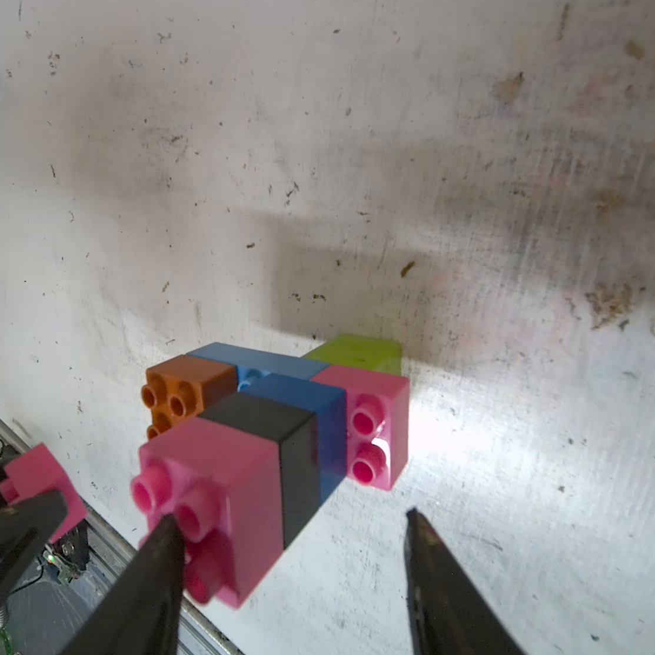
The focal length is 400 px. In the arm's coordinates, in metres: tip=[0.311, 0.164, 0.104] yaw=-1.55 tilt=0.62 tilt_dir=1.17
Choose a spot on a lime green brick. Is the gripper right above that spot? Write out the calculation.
Lime green brick: pixel (352, 350)
Going straight down, the gripper lands at: (381, 441)
Error right in the image ≈ -0.028 m
Error up in the image ≈ 0.017 m
Image right, in the arm's axes = (cos(yaw), sin(yaw)) = (cos(-1.55), sin(-1.55)) = (0.021, -1.000)
Image up, in the arm's axes = (-sin(yaw), cos(yaw)) = (1.000, 0.021)
Move = error right × image right + error up × image up = -0.028 × (0.021, -1.000) + 0.017 × (1.000, 0.021) = (0.016, 0.028) m
Goal = tip + move = (0.311, 0.164) + (0.016, 0.028) = (0.327, 0.192) m
Distance to move = √(0.016² + 0.028²) = 0.032 m
Lined up (within 0.02 m)? 0.032 ≥ 0.02, so no
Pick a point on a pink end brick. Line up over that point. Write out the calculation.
Pink end brick: pixel (375, 392)
Going straight down, the gripper lands at: (381, 441)
Error right in the image ≈ -0.005 m
Error up in the image ≈ 0.014 m
Image right, in the arm's axes = (cos(yaw), sin(yaw)) = (cos(-1.55), sin(-1.55)) = (0.021, -1.000)
Image up, in the arm's axes = (-sin(yaw), cos(yaw)) = (1.000, 0.021)
Move = error right × image right + error up × image up = -0.005 × (0.021, -1.000) + 0.014 × (1.000, 0.021) = (0.014, 0.005) m
Goal = tip + move = (0.311, 0.164) + (0.014, 0.005) = (0.325, 0.169) m
Distance to move = √(0.014² + 0.005²) = 0.015 m
Lined up before moving (within 0.02 m)? 0.015 < 0.02, so yes
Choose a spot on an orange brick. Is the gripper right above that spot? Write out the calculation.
Orange brick: pixel (187, 382)
Going straight down, the gripper lands at: (381, 441)
Error right in the image ≈ -0.073 m
Error up in the image ≈ 0.011 m
Image right, in the arm's axes = (cos(yaw), sin(yaw)) = (cos(-1.55), sin(-1.55)) = (0.021, -1.000)
Image up, in the arm's axes = (-sin(yaw), cos(yaw)) = (1.000, 0.021)
Move = error right × image right + error up × image up = -0.073 × (0.021, -1.000) + 0.011 × (1.000, 0.021) = (0.009, 0.073) m
Goal = tip + move = (0.311, 0.164) + (0.009, 0.073) = (0.320, 0.237) m
Distance to move = √(0.009² + 0.073²) = 0.074 m
Lined up (within 0.02 m)? 0.074 ≥ 0.02, so no
